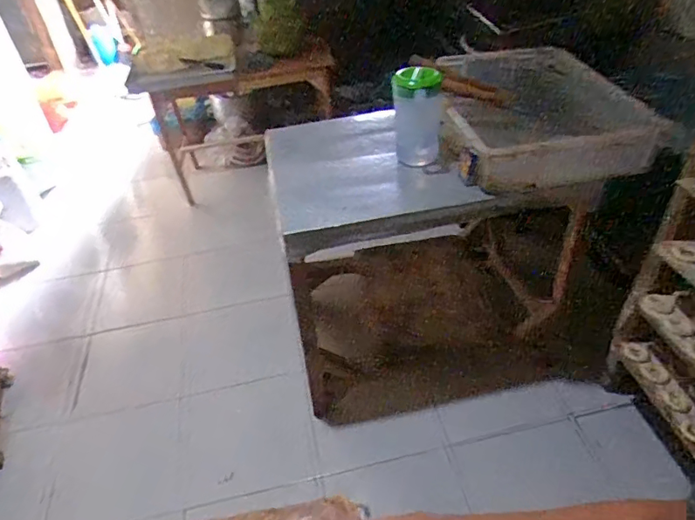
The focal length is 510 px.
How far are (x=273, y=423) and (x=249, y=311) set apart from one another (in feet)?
1.72

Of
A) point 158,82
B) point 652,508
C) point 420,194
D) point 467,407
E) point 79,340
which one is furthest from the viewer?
point 158,82

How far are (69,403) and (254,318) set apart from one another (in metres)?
0.69

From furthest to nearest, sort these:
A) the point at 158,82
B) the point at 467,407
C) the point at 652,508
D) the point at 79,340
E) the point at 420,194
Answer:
1. the point at 158,82
2. the point at 79,340
3. the point at 467,407
4. the point at 420,194
5. the point at 652,508

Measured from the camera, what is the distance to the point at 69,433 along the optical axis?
63.70 inches

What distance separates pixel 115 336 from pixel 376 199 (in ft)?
3.88

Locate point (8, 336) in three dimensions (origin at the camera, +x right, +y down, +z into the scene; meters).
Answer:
(-1.489, 0.335, 2.241)

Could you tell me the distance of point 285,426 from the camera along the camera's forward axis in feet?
5.38

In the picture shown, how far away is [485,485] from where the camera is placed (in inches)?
66.91

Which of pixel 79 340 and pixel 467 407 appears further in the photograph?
pixel 79 340

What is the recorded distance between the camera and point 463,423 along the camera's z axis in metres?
1.68

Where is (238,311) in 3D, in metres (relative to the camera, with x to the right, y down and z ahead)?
(-0.431, 0.206, 2.026)

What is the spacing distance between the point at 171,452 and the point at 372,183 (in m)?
1.03

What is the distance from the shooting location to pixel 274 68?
96.11 inches

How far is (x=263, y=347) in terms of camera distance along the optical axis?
2016 mm

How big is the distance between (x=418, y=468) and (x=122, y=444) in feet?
3.06

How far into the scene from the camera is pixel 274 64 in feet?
7.93

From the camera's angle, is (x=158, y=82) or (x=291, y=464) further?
(x=158, y=82)

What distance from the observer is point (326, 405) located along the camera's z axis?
1.62m

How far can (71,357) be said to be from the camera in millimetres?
1981

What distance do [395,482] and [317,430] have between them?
0.30 meters

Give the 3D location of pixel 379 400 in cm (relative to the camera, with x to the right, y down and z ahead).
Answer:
(10.1, 44.6, 162.5)
